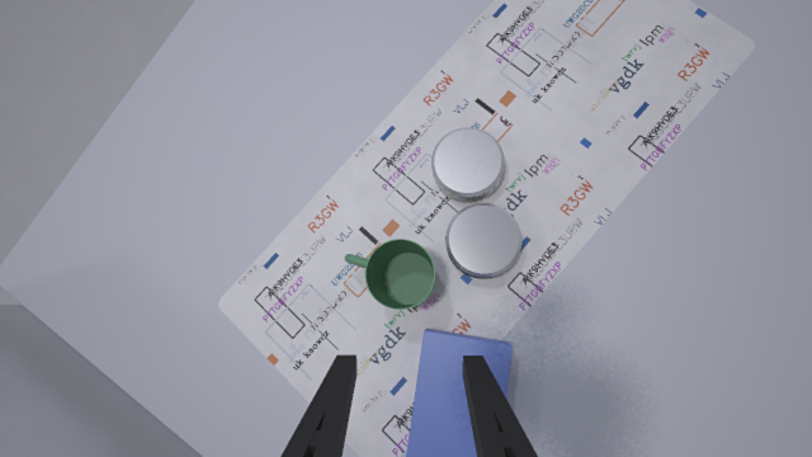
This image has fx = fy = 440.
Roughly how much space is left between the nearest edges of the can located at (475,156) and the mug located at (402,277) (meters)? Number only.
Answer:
0.076
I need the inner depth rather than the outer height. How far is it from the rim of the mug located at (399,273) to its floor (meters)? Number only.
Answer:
0.081
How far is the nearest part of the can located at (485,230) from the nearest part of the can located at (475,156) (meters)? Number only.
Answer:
0.008
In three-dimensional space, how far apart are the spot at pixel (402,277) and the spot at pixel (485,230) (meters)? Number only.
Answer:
0.112
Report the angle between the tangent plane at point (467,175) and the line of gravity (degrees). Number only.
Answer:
90
